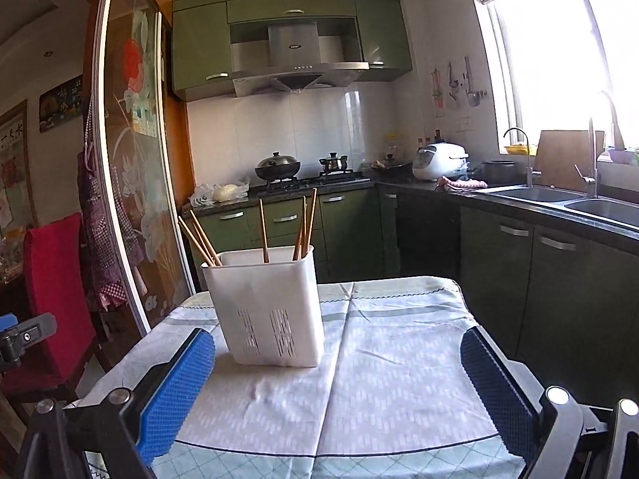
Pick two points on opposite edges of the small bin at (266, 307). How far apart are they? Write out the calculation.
Physical span ≈ 16.2 cm
Edges: (256, 249), (269, 364)
Span in pixels = √((269 - 256)² + (364 - 249)²) = 116 px
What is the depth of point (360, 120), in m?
2.40
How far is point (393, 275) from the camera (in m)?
2.03
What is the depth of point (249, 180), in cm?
206.3
